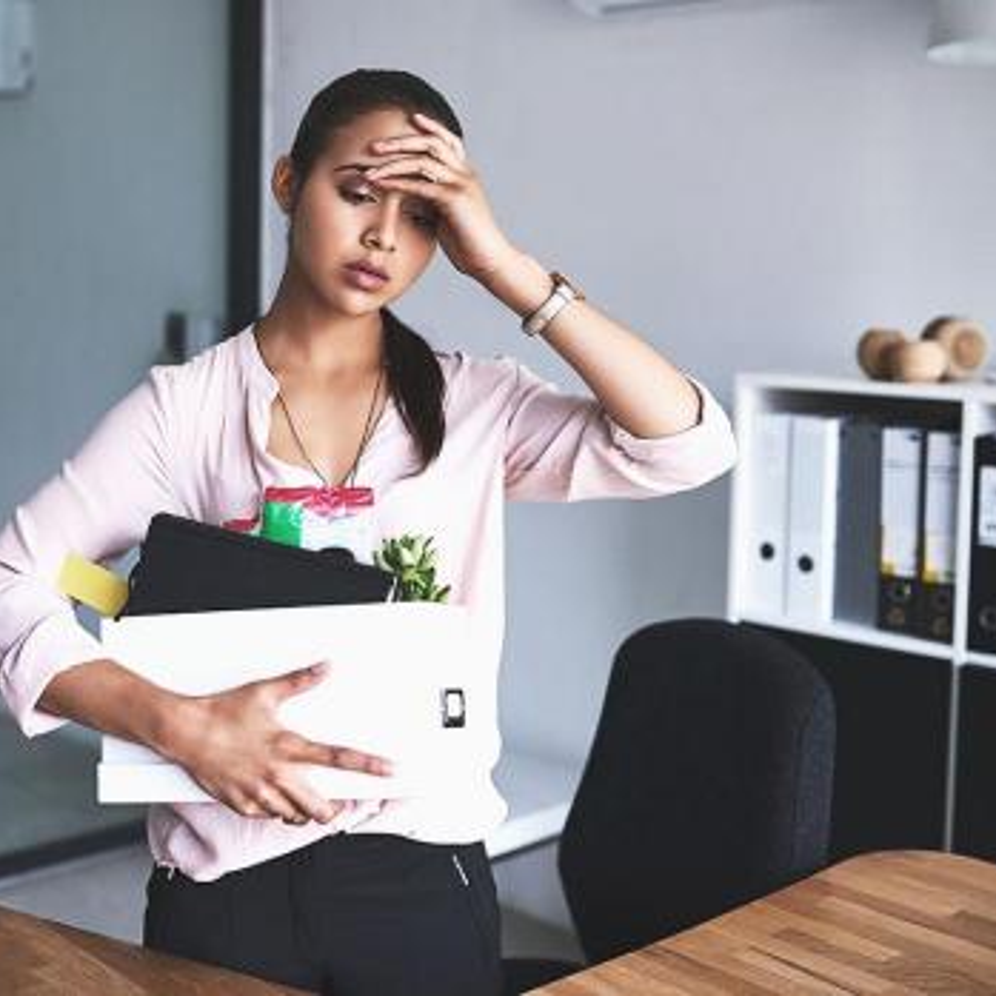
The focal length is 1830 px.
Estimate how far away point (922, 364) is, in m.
2.740
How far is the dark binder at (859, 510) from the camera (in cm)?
284.6
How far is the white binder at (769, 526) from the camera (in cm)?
294.9
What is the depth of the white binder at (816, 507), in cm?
288.5
